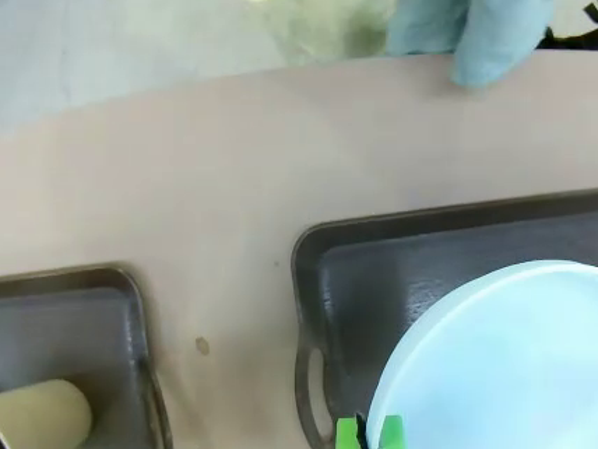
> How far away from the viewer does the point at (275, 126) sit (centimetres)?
44.8
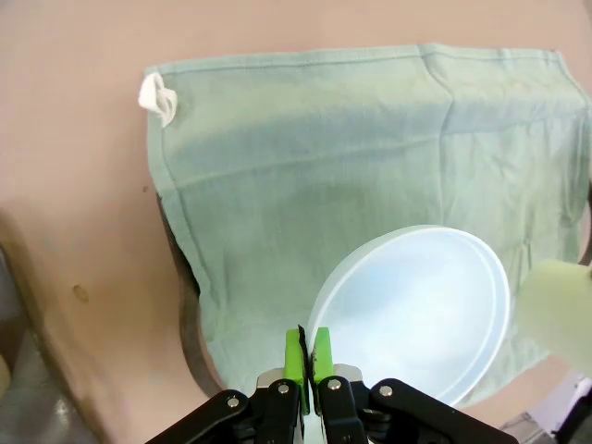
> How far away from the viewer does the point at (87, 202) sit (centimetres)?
18.7
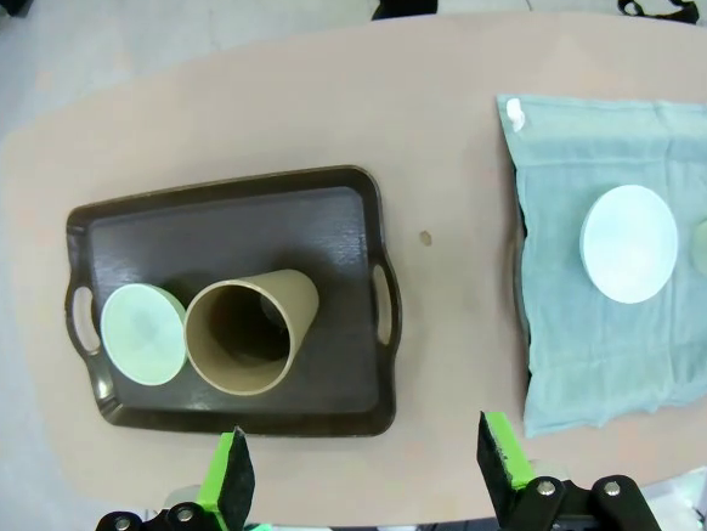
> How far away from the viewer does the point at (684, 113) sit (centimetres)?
37.3
